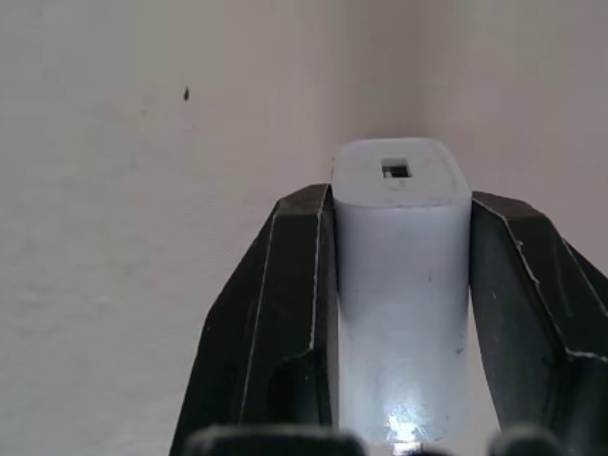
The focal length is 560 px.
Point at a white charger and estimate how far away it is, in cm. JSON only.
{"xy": [401, 239], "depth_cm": 8.8}
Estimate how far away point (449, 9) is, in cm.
13.2
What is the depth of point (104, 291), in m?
0.14
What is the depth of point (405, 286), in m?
0.09
